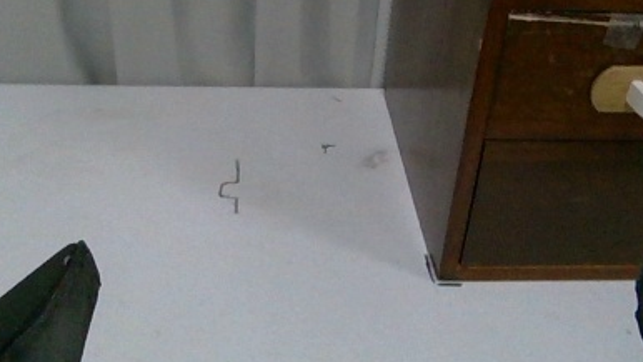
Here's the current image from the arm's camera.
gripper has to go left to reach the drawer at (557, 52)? No
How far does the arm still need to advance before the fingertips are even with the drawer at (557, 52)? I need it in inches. 10.2
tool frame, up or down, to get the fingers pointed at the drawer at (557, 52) down
